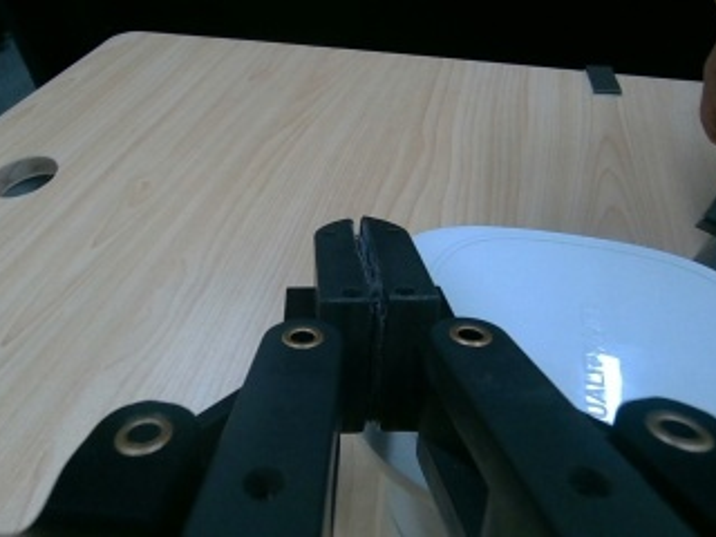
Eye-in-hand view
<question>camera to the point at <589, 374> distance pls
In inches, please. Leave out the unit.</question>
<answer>4.2</answer>
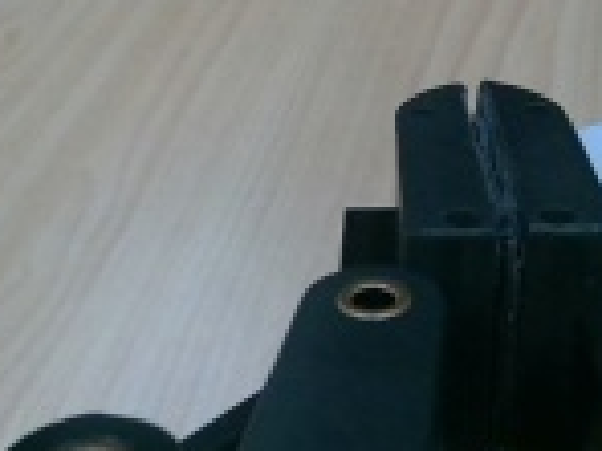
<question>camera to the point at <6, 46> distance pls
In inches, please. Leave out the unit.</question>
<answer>13.6</answer>
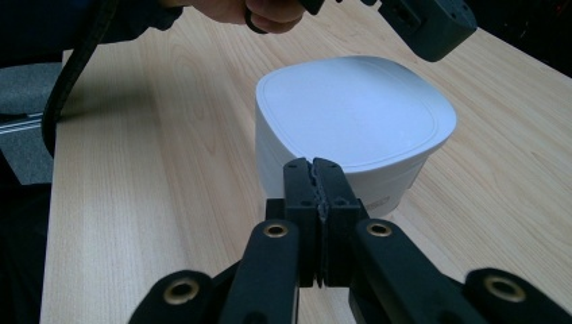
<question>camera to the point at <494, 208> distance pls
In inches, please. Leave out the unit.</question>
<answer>9.6</answer>
